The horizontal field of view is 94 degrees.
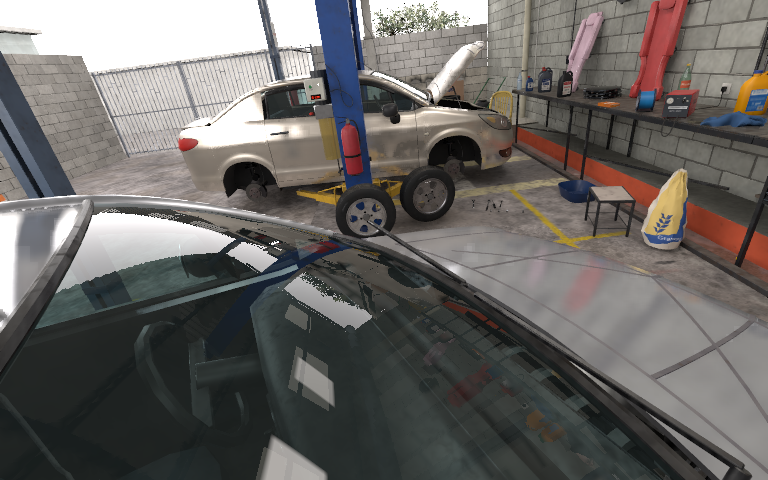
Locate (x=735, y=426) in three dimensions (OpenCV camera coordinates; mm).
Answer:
(587, 311, 595)

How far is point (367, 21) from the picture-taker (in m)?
8.777

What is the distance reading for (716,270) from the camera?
251.4 cm

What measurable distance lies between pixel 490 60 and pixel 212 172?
7.656 m

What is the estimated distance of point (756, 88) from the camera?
2593 mm

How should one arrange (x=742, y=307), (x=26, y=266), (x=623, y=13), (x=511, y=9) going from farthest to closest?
(x=511, y=9) → (x=623, y=13) → (x=742, y=307) → (x=26, y=266)

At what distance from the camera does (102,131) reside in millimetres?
9328

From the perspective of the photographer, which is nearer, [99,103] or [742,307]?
[742,307]

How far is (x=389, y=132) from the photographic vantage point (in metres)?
4.050

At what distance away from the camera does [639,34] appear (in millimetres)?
3924

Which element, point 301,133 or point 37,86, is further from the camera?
point 37,86

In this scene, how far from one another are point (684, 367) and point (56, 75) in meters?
11.725

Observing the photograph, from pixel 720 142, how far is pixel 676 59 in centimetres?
97.9

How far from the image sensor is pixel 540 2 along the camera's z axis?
6067 millimetres

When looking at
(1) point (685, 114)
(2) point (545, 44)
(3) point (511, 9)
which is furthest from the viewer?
(3) point (511, 9)

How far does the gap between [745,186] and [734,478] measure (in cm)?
364.8

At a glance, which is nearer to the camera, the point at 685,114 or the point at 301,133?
the point at 685,114

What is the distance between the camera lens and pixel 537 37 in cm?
628.4

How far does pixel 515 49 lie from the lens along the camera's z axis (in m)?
7.347

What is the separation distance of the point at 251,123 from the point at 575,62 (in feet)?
14.260

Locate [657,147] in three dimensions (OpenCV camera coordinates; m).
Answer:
(2.956, -1.000, 3.855)

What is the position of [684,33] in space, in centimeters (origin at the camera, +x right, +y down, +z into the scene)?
(283.7, -195.0, 336.7)

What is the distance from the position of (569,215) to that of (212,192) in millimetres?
5219
